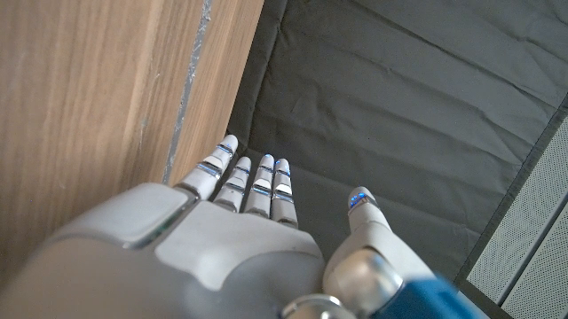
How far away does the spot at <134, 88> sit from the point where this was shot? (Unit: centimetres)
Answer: Depth: 15.9 cm.
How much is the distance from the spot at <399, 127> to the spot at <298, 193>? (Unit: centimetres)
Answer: ~31.1 cm
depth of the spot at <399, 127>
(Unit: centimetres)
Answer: About 51.9 cm from the camera.
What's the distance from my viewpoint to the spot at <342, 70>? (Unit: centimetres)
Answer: It's 48.6 cm away.
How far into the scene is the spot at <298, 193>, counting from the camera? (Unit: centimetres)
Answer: The spot at <298, 193> sits about 54.4 cm away.
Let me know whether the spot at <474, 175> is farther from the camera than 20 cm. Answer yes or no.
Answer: yes
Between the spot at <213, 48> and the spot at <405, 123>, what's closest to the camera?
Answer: The spot at <213, 48> is in front.
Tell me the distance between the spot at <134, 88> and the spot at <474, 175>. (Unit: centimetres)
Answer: Close to 76.2 cm.
